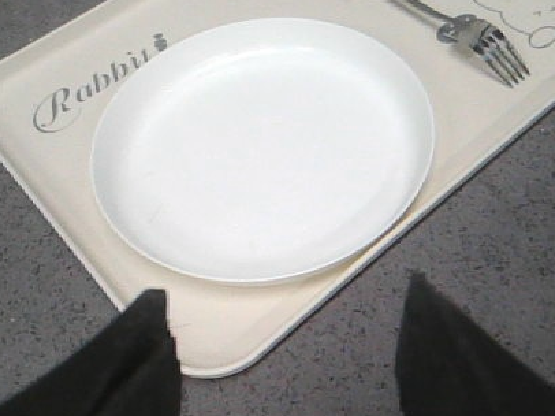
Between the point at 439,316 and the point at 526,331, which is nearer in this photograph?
the point at 439,316

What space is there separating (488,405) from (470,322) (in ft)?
0.062

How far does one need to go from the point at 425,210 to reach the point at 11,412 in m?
0.272

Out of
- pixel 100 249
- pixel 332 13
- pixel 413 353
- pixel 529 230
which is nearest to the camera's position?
pixel 413 353

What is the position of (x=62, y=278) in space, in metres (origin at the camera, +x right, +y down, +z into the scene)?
(-0.108, 0.035, 0.342)

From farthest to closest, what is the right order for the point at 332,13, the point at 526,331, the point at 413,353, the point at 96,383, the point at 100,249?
the point at 332,13, the point at 100,249, the point at 526,331, the point at 413,353, the point at 96,383

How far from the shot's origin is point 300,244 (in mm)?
332

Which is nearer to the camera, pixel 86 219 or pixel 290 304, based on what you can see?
pixel 290 304

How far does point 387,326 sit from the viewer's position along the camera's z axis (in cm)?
30.5

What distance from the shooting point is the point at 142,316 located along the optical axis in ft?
0.339

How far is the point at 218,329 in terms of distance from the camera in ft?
1.030

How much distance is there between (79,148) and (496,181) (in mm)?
233

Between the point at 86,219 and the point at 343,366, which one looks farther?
the point at 86,219

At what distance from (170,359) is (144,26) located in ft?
1.234

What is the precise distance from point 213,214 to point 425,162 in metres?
0.112

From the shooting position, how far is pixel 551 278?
12.15 inches

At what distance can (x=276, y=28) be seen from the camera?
415mm

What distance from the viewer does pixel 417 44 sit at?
1.332 feet

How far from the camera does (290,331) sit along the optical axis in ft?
0.993

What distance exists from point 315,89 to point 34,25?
0.211 meters

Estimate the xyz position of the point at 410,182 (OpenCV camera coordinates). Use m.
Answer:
(0.067, -0.013, 0.337)

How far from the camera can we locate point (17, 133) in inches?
15.87

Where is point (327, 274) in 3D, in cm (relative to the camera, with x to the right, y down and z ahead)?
(2.4, 3.2, 32.2)
